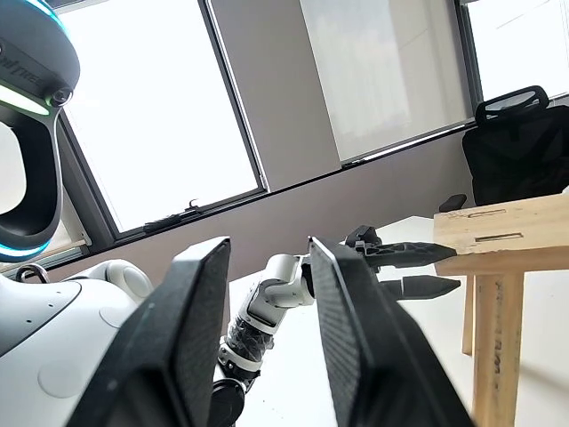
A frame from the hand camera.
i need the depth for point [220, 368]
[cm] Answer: 34.4
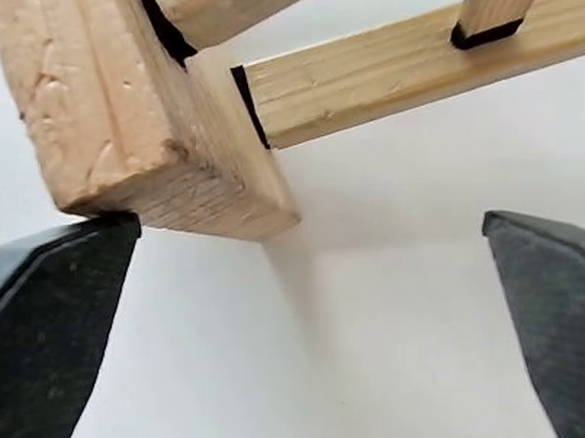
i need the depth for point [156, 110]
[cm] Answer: 8.1
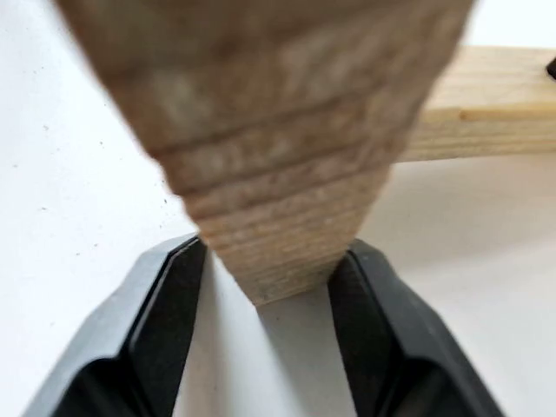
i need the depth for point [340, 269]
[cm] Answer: 7.7
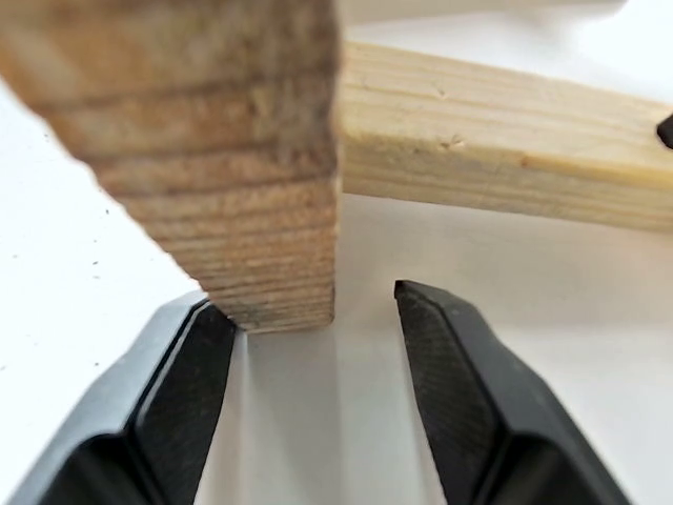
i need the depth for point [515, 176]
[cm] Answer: 9.8
